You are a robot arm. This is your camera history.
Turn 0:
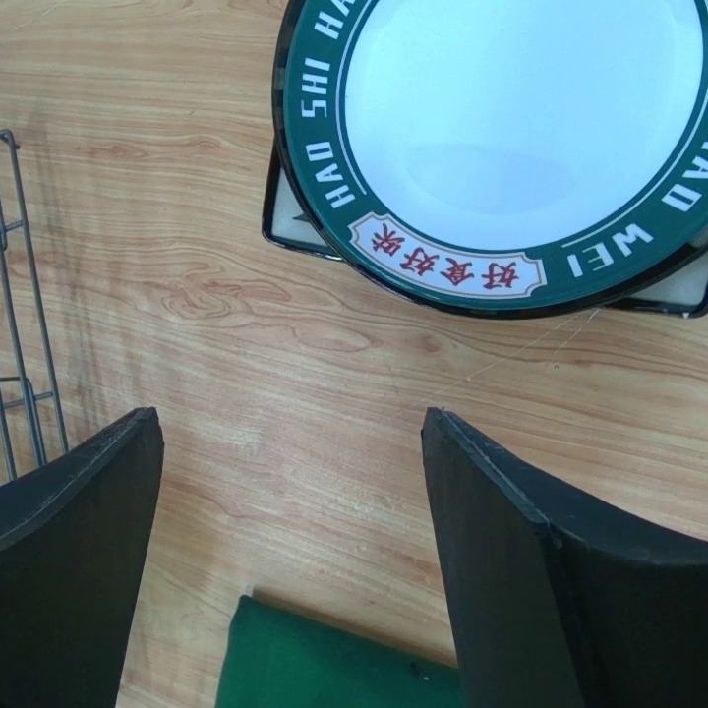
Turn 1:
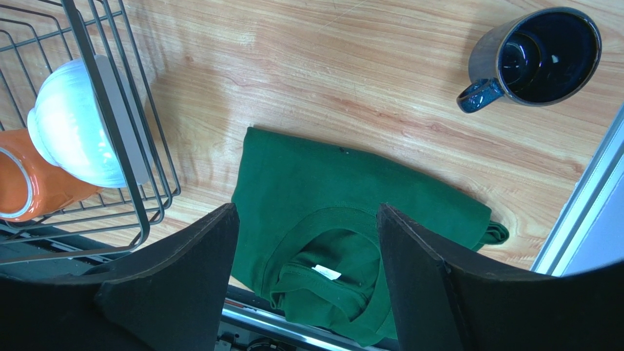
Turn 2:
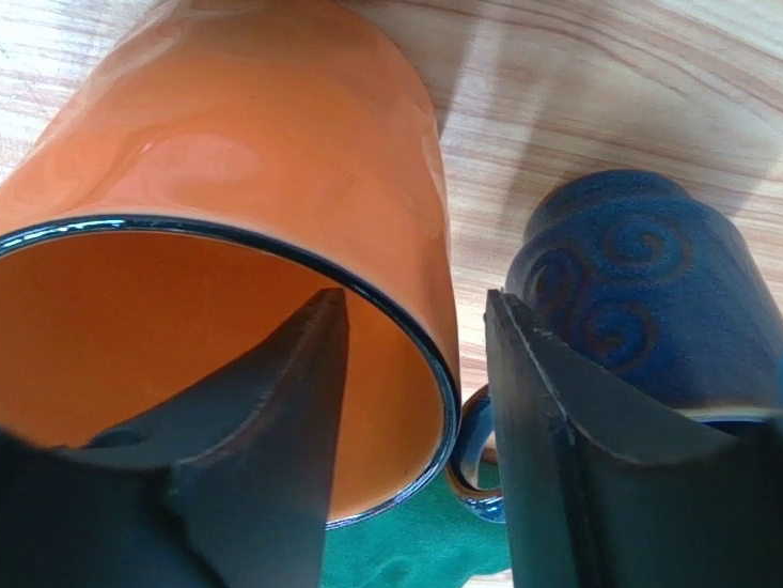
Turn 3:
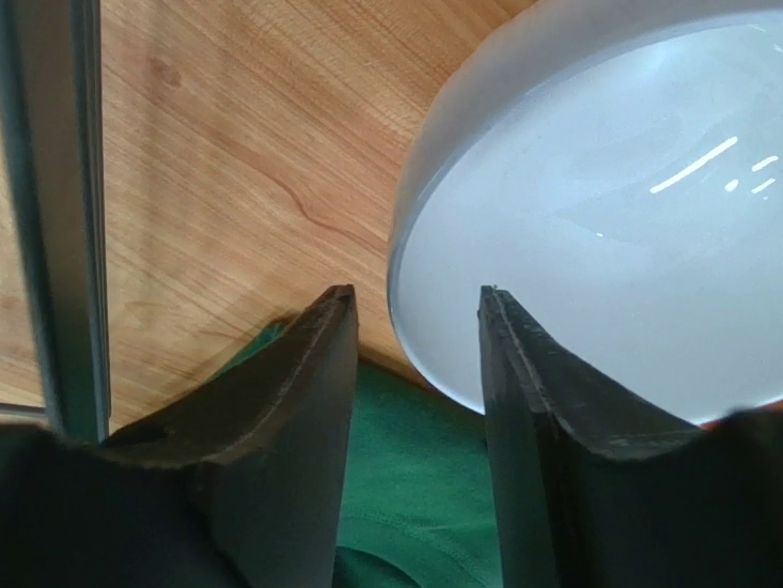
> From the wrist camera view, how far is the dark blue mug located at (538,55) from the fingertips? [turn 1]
25.4 cm
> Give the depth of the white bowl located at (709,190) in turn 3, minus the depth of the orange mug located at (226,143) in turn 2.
5.8 cm
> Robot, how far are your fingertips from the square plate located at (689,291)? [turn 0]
20.4 cm
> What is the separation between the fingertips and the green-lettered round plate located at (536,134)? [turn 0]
20.3 cm
